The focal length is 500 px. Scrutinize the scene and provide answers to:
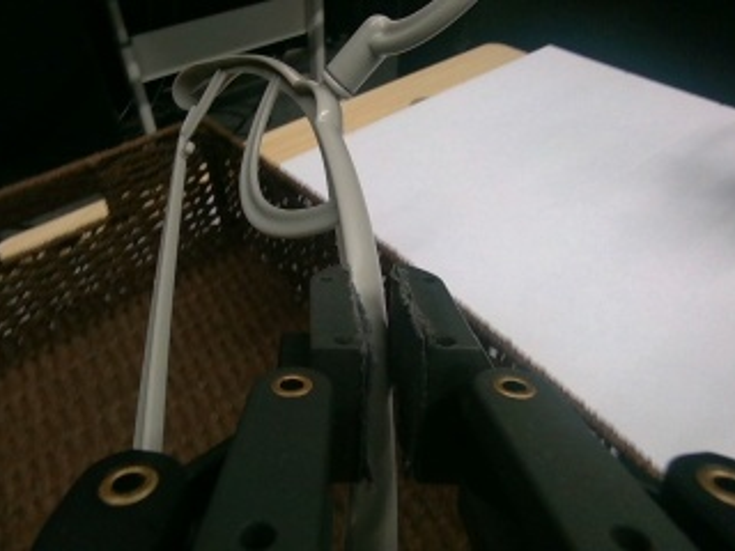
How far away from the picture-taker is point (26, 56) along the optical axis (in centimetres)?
121.2

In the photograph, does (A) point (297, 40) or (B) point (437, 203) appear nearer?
(B) point (437, 203)

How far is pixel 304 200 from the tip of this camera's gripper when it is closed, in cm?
21.9

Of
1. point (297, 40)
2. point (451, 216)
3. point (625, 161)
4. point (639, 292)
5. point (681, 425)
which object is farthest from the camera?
point (297, 40)

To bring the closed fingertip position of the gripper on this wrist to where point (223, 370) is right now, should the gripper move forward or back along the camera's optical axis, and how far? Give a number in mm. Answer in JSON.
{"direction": "forward", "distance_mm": 236}

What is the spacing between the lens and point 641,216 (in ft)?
1.667

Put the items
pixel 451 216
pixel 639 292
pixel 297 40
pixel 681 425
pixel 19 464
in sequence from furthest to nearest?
pixel 297 40 > pixel 451 216 > pixel 639 292 > pixel 681 425 > pixel 19 464

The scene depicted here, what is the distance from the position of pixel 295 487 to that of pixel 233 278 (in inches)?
14.69

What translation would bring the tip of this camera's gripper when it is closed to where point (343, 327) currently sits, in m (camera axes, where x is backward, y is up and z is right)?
(0.030, -0.001, -0.005)

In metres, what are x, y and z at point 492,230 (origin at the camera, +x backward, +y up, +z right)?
(-0.485, 0.043, 0.118)

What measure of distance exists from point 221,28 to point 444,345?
77.09 inches

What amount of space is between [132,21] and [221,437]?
1663mm

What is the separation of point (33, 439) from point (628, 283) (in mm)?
474

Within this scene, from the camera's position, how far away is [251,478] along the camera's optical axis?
5.5 cm

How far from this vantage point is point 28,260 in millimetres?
342

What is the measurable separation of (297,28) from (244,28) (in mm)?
242

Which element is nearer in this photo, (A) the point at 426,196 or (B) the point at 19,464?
(B) the point at 19,464

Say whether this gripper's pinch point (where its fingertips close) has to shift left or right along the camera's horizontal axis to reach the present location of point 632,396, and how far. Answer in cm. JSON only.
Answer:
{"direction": "right", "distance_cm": 18.6}

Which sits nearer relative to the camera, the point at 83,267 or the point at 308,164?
the point at 83,267

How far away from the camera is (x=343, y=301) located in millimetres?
92

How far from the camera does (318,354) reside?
3.10 inches

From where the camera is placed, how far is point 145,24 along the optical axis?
5.137 ft

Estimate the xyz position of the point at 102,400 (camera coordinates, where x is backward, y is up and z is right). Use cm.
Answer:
(-33.3, -8.7, -18.5)

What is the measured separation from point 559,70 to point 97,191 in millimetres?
651

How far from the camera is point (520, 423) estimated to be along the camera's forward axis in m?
0.066

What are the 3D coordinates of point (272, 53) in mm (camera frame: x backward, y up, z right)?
(-2331, 1052, -454)

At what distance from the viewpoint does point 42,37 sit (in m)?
1.193
